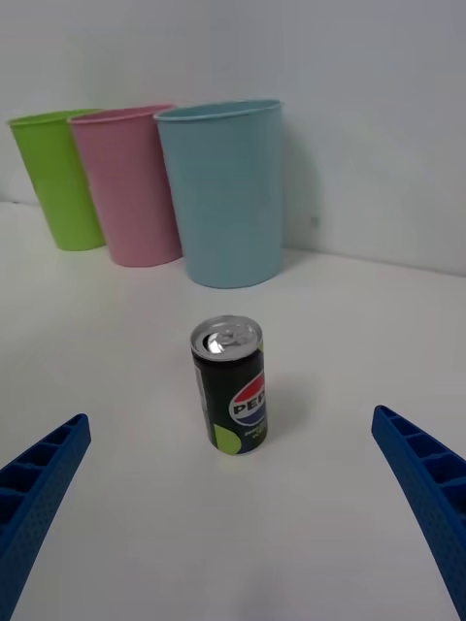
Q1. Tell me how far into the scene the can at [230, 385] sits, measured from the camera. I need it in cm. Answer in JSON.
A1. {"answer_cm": 26.4}

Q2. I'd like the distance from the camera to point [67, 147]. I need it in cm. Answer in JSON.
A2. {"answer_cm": 60.8}

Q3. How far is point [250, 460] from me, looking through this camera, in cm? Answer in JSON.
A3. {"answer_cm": 30.1}

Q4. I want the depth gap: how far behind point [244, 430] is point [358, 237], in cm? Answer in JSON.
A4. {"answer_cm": 27.2}

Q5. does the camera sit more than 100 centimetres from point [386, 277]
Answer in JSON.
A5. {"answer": false}

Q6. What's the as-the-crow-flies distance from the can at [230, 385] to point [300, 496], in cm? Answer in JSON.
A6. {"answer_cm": 9.6}

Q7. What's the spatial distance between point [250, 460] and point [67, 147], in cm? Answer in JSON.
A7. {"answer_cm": 56.3}

